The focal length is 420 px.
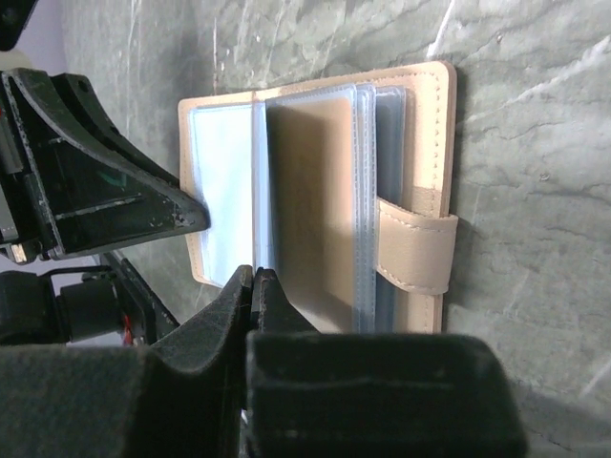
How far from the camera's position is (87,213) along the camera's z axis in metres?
0.219

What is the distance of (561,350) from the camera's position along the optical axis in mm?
102

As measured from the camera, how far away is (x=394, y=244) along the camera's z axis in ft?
0.393

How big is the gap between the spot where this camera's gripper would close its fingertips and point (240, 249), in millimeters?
53

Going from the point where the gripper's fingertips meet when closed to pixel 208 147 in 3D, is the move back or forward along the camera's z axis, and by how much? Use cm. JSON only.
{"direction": "forward", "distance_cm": 5.6}

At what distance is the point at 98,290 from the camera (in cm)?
42.5

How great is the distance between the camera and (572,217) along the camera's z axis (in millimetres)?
96

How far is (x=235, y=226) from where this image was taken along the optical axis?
0.199m

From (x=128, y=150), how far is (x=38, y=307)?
0.814 ft

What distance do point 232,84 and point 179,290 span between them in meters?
0.179

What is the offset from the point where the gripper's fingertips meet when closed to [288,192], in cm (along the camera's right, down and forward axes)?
(1.1, -3.2, 1.1)

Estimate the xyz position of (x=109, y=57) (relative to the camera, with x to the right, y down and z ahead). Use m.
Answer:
(-0.191, -0.167, 0.386)

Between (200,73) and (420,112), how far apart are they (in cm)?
15.8

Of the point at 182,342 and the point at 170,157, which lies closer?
the point at 182,342

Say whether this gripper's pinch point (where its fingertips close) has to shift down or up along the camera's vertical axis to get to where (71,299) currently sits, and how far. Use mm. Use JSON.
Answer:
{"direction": "down", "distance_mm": 55}

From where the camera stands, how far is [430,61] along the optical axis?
0.113 metres

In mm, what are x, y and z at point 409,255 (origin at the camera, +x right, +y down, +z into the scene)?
(28, 7, 116)

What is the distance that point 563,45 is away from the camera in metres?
0.092

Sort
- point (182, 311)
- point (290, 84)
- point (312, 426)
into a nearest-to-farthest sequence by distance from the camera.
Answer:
point (312, 426) < point (290, 84) < point (182, 311)

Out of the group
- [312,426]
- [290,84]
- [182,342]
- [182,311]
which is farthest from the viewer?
[182,311]

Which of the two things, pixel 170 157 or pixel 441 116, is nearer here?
pixel 441 116

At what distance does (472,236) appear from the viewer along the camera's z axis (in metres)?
0.116

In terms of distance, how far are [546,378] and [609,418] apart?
0.53 inches

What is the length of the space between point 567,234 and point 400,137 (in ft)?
0.160

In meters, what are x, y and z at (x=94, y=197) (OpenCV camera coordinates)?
(-0.116, -0.017, 0.218)

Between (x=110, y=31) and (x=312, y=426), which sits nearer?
(x=312, y=426)
